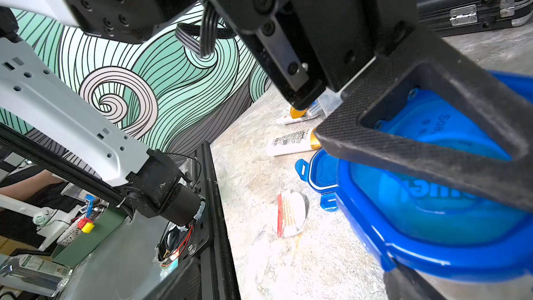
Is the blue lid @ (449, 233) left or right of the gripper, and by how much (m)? 0.059 to the right
